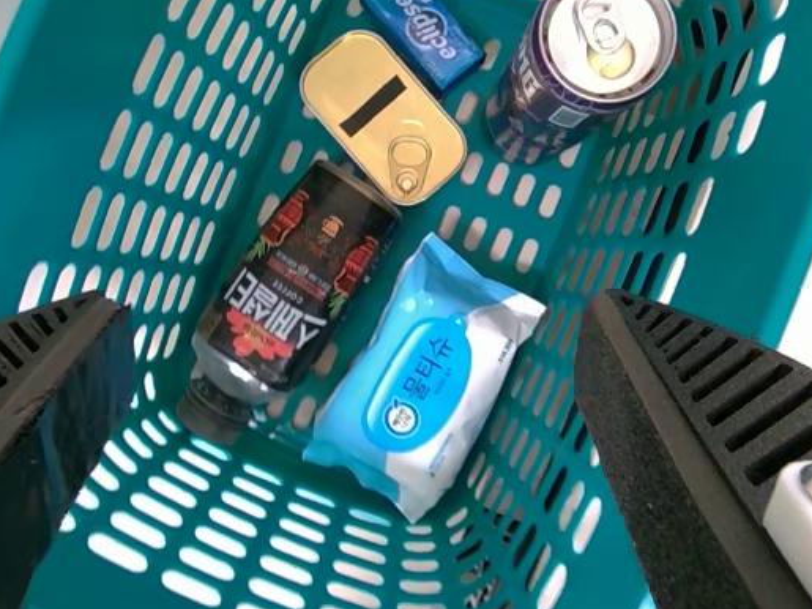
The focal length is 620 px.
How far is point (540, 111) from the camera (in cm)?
27.5
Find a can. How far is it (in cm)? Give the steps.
Location: (598, 43)
Edge pixels: (531, 23), (619, 111)
Size in pixels = √((619 - 531)² + (111 - 23)²) = 124 px
Real size ≈ 5.0 cm
Distance = focal length × real size / size in pixels = 620 × 5.0 / 124 = 25.0 cm
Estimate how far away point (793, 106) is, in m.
0.213
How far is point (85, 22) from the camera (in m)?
0.208
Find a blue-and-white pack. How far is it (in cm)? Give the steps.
Location: (402, 420)
Edge pixels: (366, 486), (482, 278)
Size in pixels = √((482 - 366)² + (486 - 278)²) = 238 px
Real size ≈ 13.9 cm
Distance = focal length × real size / size in pixels = 620 × 13.9 / 238 = 36.2 cm
